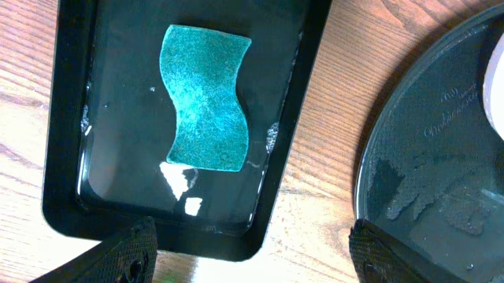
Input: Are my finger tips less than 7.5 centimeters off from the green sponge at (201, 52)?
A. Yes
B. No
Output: B. No
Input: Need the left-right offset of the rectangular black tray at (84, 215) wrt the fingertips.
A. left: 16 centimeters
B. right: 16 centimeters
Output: A. left: 16 centimeters
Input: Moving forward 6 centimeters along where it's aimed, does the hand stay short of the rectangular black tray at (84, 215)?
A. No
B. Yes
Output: B. Yes
